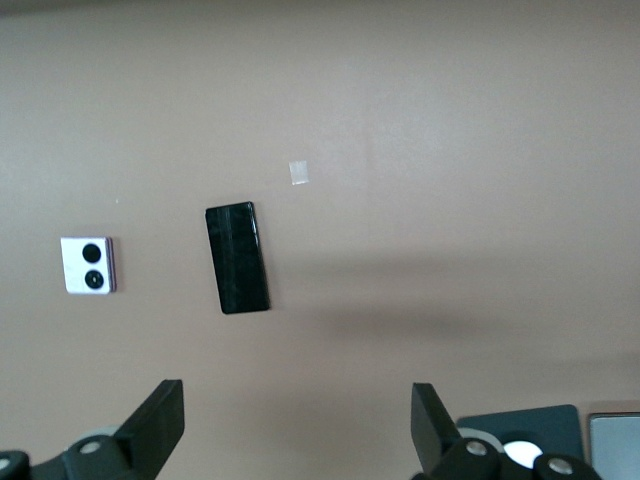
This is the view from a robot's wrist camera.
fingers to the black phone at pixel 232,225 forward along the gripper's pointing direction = 39 cm
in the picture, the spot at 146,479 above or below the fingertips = below
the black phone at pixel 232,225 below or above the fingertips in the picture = above
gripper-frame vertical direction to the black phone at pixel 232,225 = up
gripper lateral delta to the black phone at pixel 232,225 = left 12 cm
